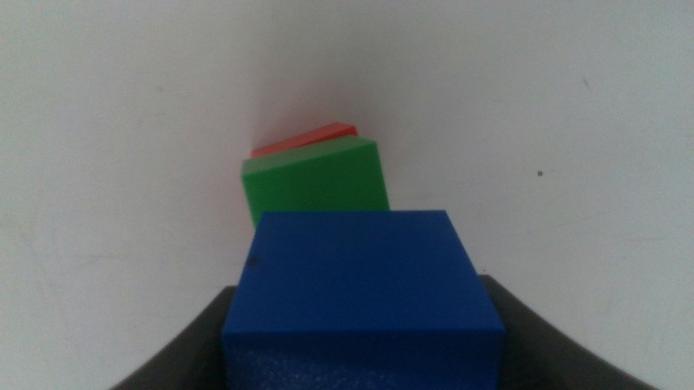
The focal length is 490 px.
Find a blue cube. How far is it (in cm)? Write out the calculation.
Position in the image: (363, 287)
Edge pixels: (233, 300), (490, 300)
Apparent size = 490 - 233 = 257 px
Physical size ~ 5.4 cm
Depth = focal length * physical size / apparent size = 490 * 5.4 / 257 = 10.3 cm
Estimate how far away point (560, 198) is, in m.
0.294
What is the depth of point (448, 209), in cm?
28.0
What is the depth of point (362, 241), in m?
0.134
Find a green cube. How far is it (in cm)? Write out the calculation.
Position in the image: (315, 186)
Edge pixels: (244, 187), (380, 171)
Apparent size = sqrt((380 - 244)**2 + (187 - 171)**2) = 137 px
Physical size ~ 5.0 cm
Depth = focal length * physical size / apparent size = 490 * 5.0 / 137 = 17.9 cm
